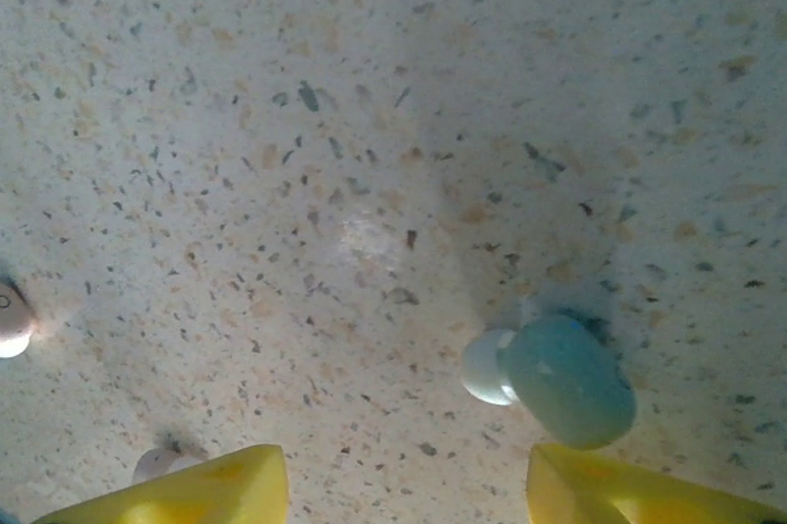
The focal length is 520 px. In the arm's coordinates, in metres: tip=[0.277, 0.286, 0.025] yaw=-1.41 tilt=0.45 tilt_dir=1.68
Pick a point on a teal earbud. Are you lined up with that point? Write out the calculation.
Teal earbud: at (568, 380)
Going straight down, the gripper lands at: (437, 421)
Gap right in the image ≈ 0.025 m
Gap up in the image ≈ 0.023 m
Image right, in the arm's axes = (cos(yaw), sin(yaw)) = (cos(-1.41), sin(-1.41)) = (0.160, -0.987)
Image up, in the arm's axes = (-sin(yaw), cos(yaw)) = (0.987, 0.160)
Move = gap right × image right + gap up × image up = 0.025 × (0.160, -0.987) + 0.023 × (0.987, 0.160) = (0.027, -0.021) m
New position = tip + move = (0.277, 0.286) + (0.027, -0.021) = (0.304, 0.265) m
Distance to move = √(0.027² + (-0.021)²) = 0.034 m
Lined up (within 0.02 m)? 0.034 ≥ 0.02, so no
